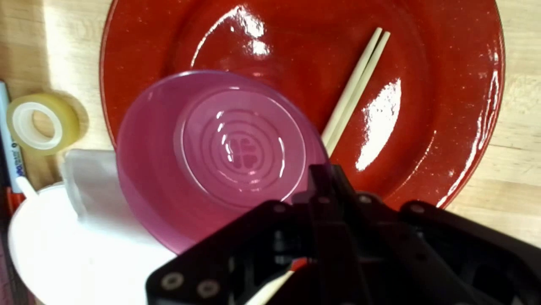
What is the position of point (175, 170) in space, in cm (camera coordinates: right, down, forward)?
(-6.1, 1.1, 19.9)

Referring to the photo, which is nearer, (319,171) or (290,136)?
(319,171)

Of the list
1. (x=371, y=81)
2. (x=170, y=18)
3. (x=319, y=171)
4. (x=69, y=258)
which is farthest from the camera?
(x=69, y=258)

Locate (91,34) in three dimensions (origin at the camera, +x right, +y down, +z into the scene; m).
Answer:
(-0.121, -0.079, 0.208)

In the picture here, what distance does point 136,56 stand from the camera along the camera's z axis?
7.67 inches

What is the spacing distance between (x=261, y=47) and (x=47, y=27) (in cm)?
14.4

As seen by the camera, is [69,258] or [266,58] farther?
[69,258]

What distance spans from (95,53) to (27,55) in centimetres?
4.8

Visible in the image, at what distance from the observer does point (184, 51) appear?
8.02 inches

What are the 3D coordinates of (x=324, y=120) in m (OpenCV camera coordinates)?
(0.039, -0.023, 0.223)

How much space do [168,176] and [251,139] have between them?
0.057 meters

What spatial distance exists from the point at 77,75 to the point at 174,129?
0.092m

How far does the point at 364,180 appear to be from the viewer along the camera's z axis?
0.237m

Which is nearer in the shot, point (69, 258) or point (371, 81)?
point (371, 81)

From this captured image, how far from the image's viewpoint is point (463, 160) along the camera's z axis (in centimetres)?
20.9

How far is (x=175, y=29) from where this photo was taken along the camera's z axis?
195mm

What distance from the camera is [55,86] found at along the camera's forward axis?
8.75 inches

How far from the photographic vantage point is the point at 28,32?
20.9 centimetres

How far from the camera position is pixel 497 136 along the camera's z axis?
0.231m

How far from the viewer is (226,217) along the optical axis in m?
0.213

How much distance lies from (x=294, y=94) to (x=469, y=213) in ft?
0.579

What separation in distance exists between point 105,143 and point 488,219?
12.35 inches

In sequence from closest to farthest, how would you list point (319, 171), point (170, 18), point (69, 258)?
1. point (319, 171)
2. point (170, 18)
3. point (69, 258)
